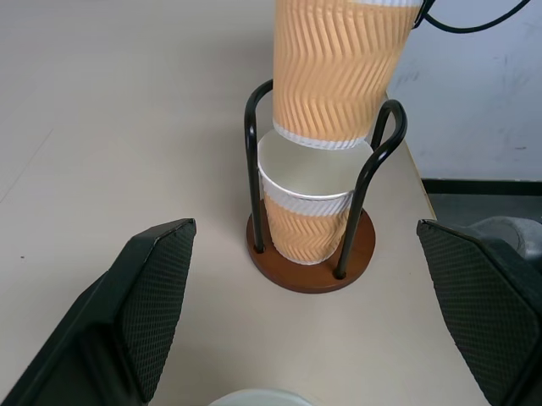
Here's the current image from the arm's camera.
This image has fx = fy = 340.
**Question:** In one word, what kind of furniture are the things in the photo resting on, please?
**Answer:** Table

**Question:** Any idea how far the spot at pixel (30, 271) is from the spot at pixel (498, 63)? Measure in mm. Reply in plain English.
**Answer:** Estimated: 1032 mm.

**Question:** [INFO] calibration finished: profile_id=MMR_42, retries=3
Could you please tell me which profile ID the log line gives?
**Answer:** The profile ID in the log line is MMR_42.

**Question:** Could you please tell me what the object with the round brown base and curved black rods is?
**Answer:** It is a holder with a paper cup standing in it.

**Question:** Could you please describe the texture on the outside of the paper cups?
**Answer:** Wavy ridges

